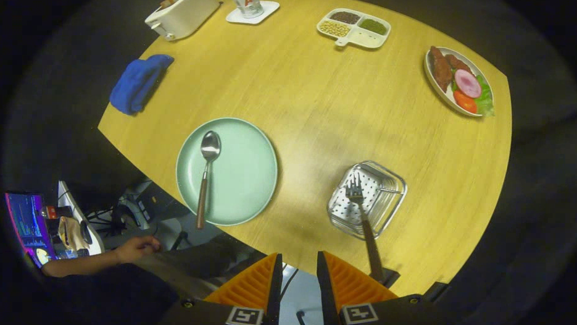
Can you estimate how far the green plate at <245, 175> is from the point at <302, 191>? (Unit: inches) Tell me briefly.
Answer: 4 in or so.
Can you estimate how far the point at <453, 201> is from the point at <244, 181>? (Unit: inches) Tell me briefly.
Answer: 16 in or so.
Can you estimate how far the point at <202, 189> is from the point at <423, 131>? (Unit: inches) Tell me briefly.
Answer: 17 in or so.
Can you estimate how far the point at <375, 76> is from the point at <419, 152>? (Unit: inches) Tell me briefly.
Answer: 7 in or so.
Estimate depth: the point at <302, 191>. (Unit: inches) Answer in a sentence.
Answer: It's roughly 13 in from the lens.
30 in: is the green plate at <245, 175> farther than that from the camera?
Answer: Nope.
